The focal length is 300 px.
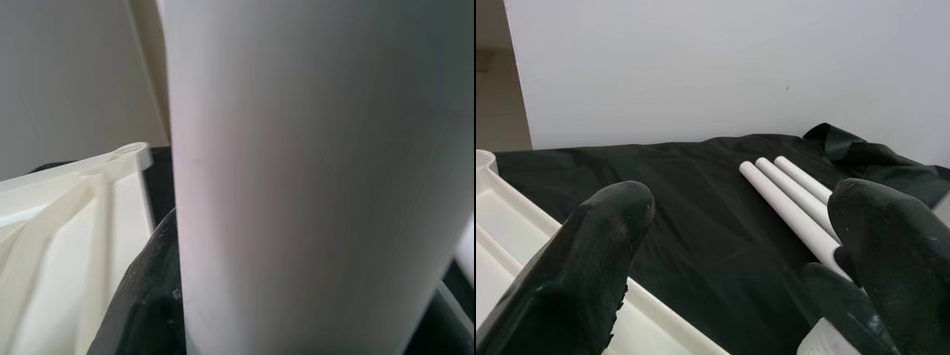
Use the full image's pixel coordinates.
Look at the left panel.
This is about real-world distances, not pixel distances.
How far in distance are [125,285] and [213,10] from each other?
55 millimetres

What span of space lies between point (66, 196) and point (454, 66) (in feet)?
1.621

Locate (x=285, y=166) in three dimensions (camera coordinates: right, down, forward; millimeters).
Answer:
(8, -1, 48)

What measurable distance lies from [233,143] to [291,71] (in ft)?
0.047

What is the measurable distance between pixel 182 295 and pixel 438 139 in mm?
55

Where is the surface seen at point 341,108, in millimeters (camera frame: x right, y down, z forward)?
(15, -9, 43)

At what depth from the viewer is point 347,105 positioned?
1.70 inches

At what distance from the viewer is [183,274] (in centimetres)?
6.2

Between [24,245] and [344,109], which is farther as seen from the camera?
[24,245]

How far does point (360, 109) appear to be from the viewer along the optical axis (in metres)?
0.043

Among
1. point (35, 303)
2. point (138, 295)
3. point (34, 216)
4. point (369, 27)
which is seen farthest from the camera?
point (34, 216)

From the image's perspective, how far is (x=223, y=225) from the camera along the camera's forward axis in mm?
54

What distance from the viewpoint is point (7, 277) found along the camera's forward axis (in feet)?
1.088

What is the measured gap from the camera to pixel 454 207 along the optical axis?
5.1cm

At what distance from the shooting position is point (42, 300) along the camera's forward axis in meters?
0.290

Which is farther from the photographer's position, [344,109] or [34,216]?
[34,216]

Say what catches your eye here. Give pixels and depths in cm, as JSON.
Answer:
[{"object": "leg", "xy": [310, 178], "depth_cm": 4.8}]

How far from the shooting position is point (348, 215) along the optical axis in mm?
49
